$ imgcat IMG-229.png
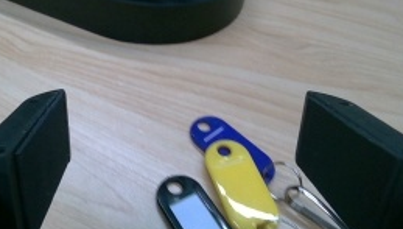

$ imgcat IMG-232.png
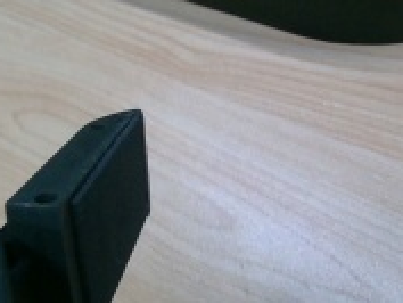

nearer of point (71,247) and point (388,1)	point (71,247)
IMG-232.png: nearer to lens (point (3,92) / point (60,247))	point (60,247)
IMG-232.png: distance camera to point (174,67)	0.211 meters
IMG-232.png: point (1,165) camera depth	0.190 meters
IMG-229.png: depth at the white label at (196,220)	0.143 meters
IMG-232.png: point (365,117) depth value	0.176 meters
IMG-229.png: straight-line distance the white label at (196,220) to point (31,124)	0.089 meters
